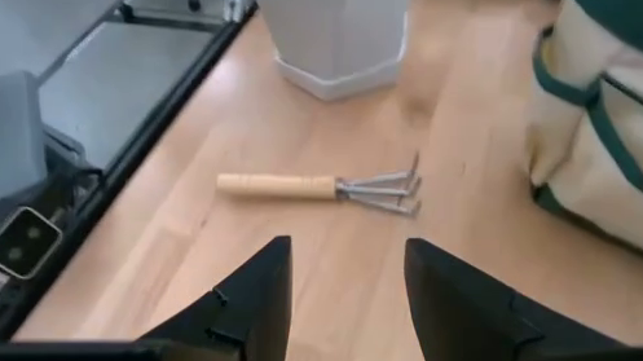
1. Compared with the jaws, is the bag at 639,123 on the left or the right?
right
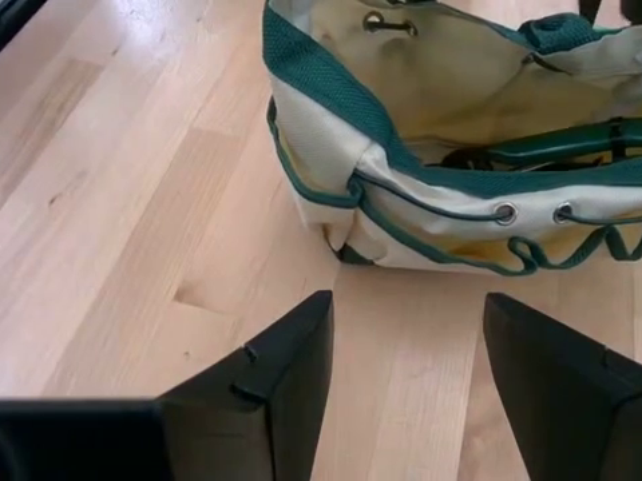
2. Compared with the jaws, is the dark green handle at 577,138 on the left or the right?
right
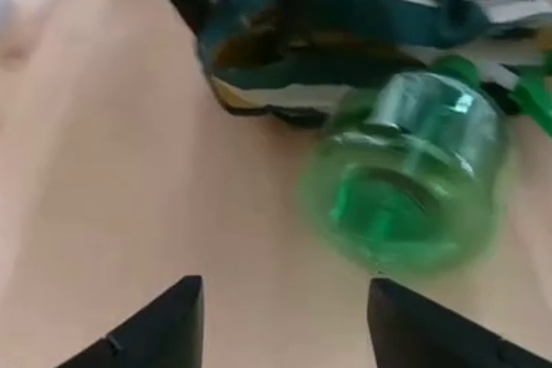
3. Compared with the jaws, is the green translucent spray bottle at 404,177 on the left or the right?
right
